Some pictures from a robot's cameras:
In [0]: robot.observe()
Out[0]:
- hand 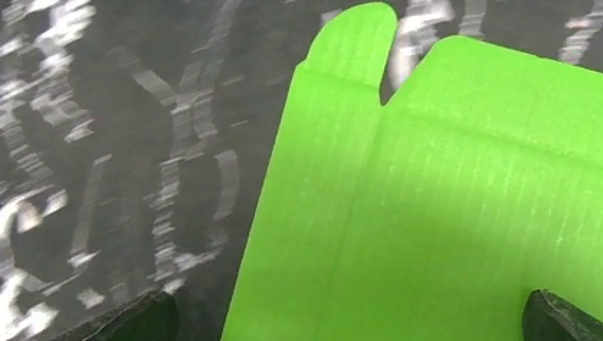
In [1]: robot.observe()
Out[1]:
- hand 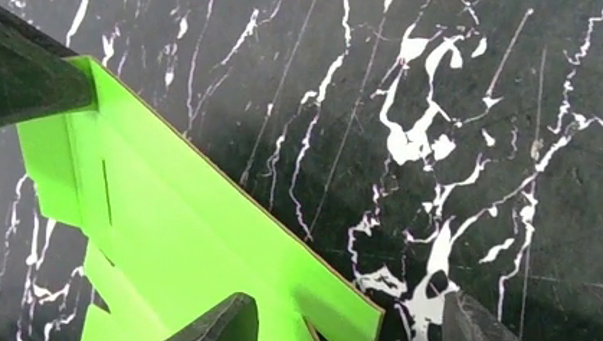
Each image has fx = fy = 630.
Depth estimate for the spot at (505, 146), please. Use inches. 6.8
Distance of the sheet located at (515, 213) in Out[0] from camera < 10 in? Yep.
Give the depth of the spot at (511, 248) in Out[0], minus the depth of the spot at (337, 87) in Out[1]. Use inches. -2.8
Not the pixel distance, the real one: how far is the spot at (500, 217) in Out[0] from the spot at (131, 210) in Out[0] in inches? 3.7
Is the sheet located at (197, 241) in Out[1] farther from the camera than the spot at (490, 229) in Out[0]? Yep.
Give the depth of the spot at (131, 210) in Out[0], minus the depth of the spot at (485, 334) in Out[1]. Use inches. 2.5
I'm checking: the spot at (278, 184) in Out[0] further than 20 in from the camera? Nope.
